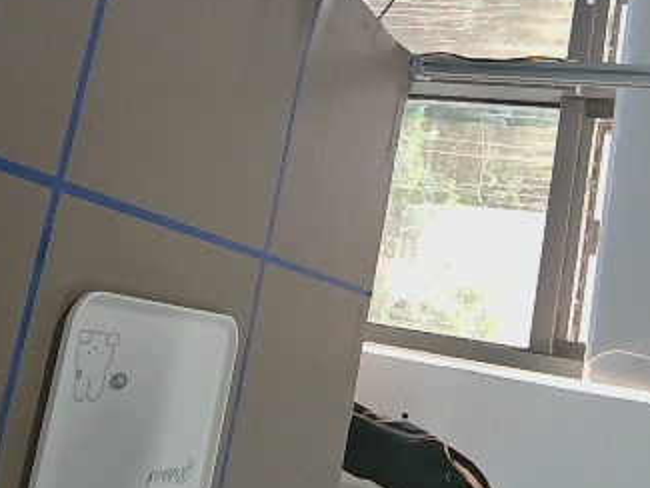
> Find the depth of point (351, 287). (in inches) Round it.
55
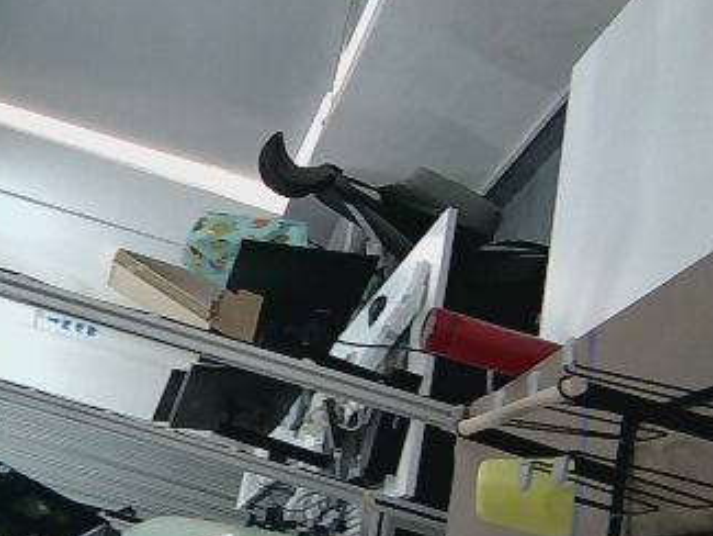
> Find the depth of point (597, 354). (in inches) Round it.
43
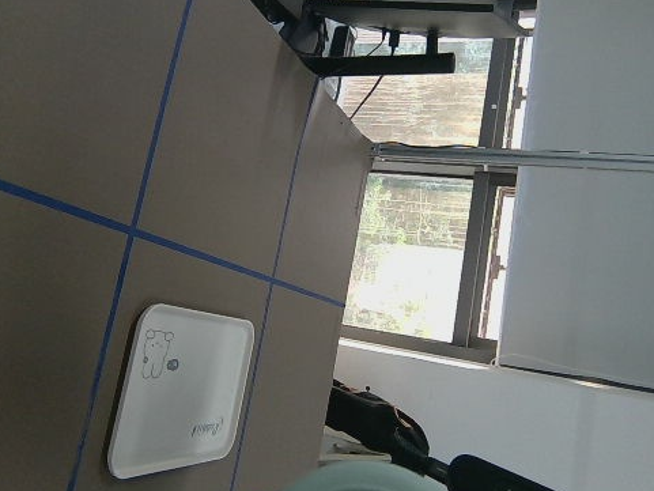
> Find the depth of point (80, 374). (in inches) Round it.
28
